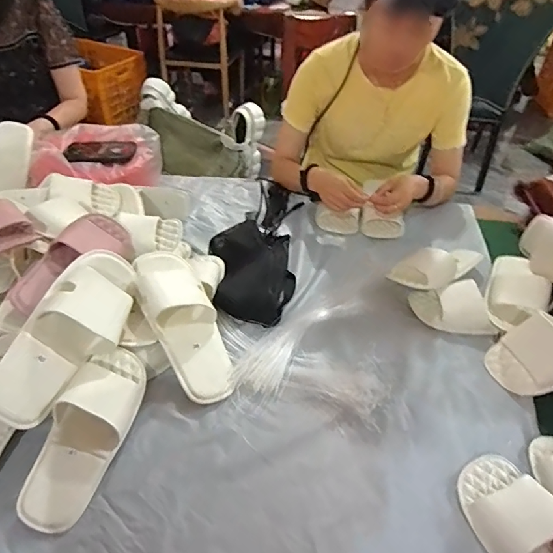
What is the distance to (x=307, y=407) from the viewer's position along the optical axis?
26.34 inches

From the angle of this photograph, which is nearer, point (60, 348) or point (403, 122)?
point (60, 348)

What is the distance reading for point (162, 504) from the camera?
57.1 centimetres

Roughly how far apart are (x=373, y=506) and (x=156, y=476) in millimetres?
289

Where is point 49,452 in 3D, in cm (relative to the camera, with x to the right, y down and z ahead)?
(-30.6, 23.7, 57.7)

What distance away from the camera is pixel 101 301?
0.652m

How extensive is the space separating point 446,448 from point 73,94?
1.490 meters

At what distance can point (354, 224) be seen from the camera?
39.47 inches

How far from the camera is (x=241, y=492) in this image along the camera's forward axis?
573 mm

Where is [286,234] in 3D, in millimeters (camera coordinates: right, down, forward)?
(20, -94, 982)

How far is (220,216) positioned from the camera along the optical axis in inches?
40.78

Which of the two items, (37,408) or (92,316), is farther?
(92,316)

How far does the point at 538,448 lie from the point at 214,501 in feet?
1.481

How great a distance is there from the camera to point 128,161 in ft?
3.269

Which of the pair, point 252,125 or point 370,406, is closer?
point 370,406

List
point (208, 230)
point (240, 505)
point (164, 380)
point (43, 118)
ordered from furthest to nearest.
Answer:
point (43, 118) → point (208, 230) → point (164, 380) → point (240, 505)

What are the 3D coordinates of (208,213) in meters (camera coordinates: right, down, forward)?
(-0.162, -0.149, 1.040)

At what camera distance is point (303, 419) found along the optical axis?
2.141ft

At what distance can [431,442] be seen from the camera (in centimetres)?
63.9

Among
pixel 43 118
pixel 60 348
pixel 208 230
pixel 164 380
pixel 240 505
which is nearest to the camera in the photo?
pixel 240 505

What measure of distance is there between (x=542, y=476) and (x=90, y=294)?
26.51 inches

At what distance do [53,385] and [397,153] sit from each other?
0.939 meters

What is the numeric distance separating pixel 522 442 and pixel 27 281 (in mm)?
756
